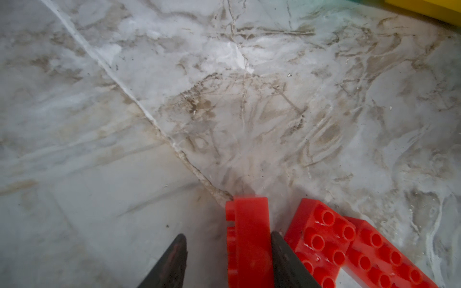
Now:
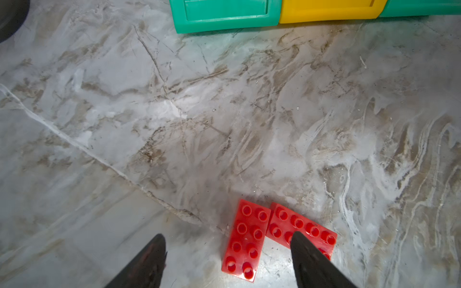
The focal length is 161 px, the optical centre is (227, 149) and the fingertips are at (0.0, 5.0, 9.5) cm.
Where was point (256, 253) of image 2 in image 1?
[332, 283]
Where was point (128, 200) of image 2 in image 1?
[149, 155]
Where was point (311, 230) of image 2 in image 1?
[410, 272]
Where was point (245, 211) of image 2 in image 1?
[324, 219]
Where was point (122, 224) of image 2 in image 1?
[133, 185]
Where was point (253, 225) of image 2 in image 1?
[330, 242]
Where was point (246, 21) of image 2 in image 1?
out of view
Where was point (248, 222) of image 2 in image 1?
[325, 235]
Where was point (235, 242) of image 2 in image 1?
[305, 260]
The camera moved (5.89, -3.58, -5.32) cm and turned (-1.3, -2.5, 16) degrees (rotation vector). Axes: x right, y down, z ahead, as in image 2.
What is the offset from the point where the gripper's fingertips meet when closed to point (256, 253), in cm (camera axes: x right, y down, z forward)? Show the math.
In image 1: (332, 283)
Lens distortion: small
With the camera's turn undone = (332, 283) rotated by (1.3, 2.5, -16) degrees = (374, 246)
Shift in x = 374 - 256 = 118 px
Pixels from centre = 374 - 227 = 147 px
Depth = (focal length * move right - pixels from centre * move ahead) / shift = (161 * 5.89 - 147 * (-5.32)) / 118 = (948.29 - (-782.04)) / 118 = 1730.33 / 118 = 14.7 cm
Right of the camera ≈ 2.6 cm
Down from the camera ≈ 8.8 cm
From the fingertips = (right, down, depth) - fingertips = (2.6, 8.8, 14.7) - (0.0, 5.0, 9.5) = (2.6, 3.8, 5.2) cm
Would closing now pinch that exact spot? no
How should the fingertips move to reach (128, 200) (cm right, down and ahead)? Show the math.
In image 1: (149, 155)
Lens distortion: small
With the camera's turn undone = (149, 155) rotated by (1.3, 2.5, -16) degrees = (162, 171)
Shift in x = 162 - 128 = 34 px
Pixels from centre = 162 - 227 = -65 px
Depth = (focal length * move right - pixels from centre * move ahead) / shift = (161 * 5.89 - (-65) * (-5.32)) / 34 = (948.29 - 345.8) / 34 = 602.49 / 34 = 17.7 cm
Right of the camera ≈ -10.9 cm
Down from the camera ≈ 5.2 cm
From the fingertips = (right, down, depth) - fingertips = (-10.9, 5.2, 17.7) - (0.0, 5.0, 9.5) = (-10.9, 0.2, 8.2) cm
Would closing now pinch that exact spot? no
